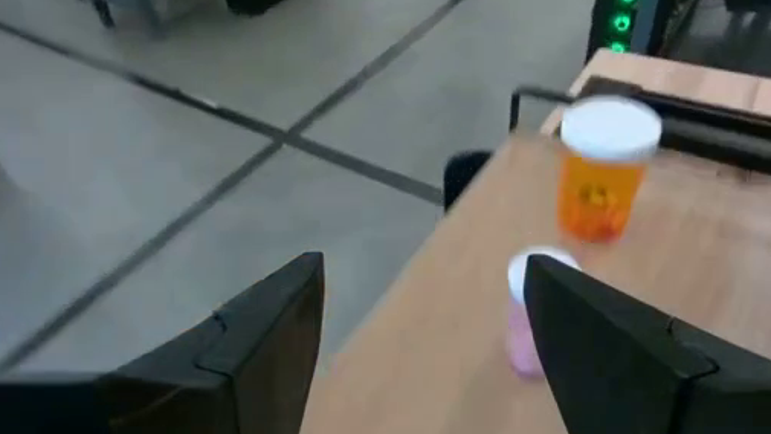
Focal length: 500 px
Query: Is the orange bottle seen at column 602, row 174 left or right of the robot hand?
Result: right
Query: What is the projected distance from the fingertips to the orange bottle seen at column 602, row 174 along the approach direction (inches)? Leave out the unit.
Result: 5.2
